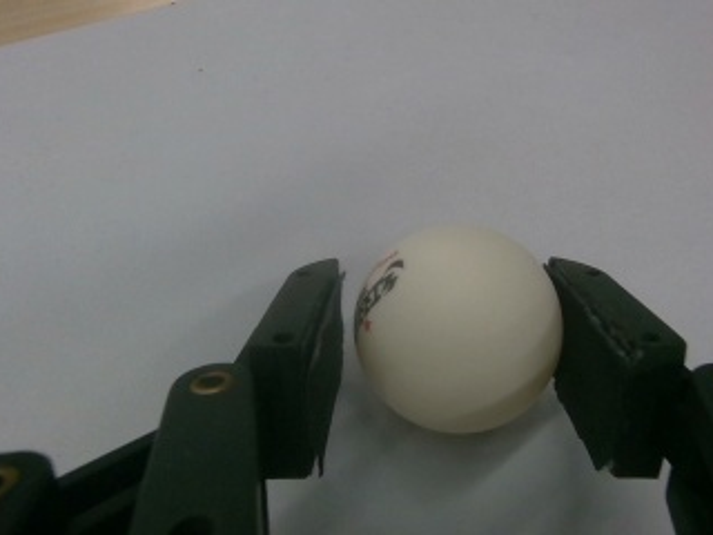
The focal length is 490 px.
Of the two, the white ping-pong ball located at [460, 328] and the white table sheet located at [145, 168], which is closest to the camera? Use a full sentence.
Of the two, the white ping-pong ball located at [460, 328] and the white table sheet located at [145, 168], the one nearest the camera is the white ping-pong ball.
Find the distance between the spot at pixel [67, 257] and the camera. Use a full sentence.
The spot at pixel [67, 257] appears at a camera distance of 13 cm.
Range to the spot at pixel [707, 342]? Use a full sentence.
The spot at pixel [707, 342] appears at a camera distance of 11 cm.
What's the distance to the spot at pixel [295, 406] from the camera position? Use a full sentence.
The distance from the camera to the spot at pixel [295, 406] is 7 cm.
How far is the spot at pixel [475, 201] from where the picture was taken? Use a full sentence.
The spot at pixel [475, 201] has a depth from the camera of 14 cm.
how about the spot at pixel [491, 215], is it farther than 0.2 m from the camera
no
